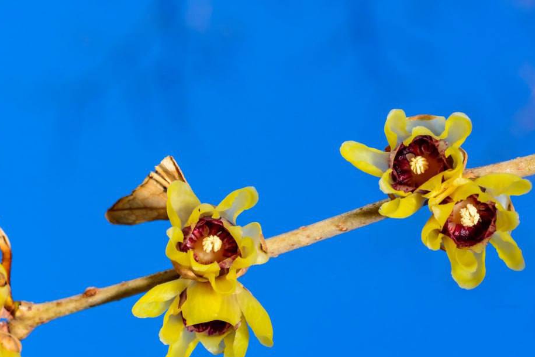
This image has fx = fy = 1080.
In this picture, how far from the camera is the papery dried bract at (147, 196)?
It's about 18.1 cm away.
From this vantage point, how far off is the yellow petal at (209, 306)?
17.3 cm, roughly.
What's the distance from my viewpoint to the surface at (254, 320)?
Roughly 17.7 cm.
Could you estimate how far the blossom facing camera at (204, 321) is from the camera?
Maybe 17.3 cm.
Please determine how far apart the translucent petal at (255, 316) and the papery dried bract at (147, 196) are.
Just about 2.7 cm.
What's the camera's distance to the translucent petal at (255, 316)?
Maybe 17.7 cm.
